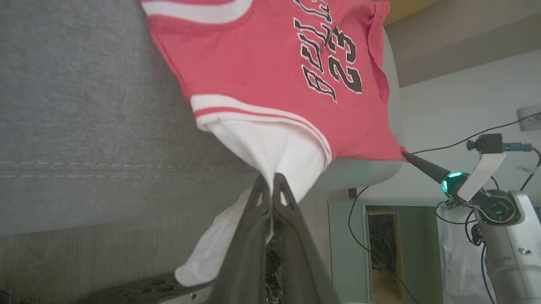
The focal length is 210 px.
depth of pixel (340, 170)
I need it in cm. Roughly 34.4 cm from the viewpoint.
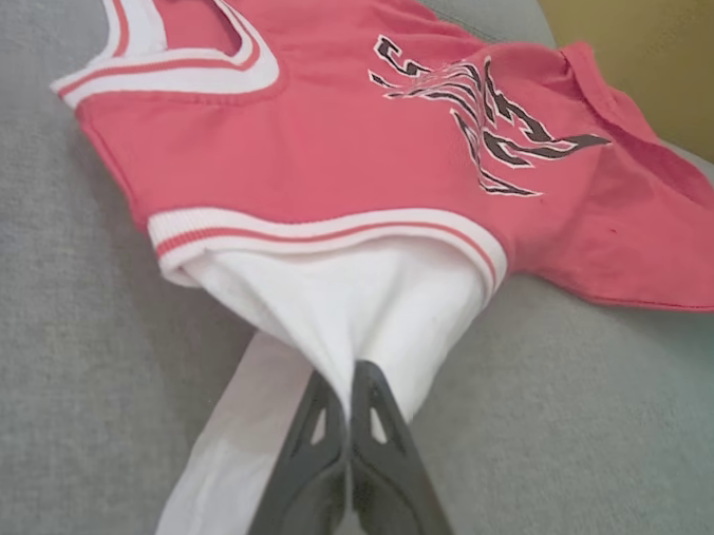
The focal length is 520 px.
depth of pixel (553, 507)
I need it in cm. Roughly 18.3 cm from the viewpoint.
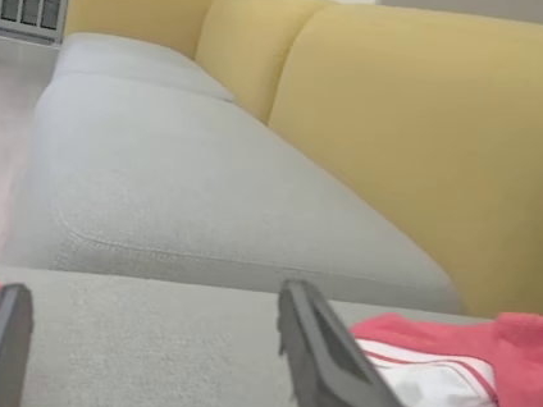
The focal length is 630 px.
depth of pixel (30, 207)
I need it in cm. Roughly 79.6 cm from the viewpoint.
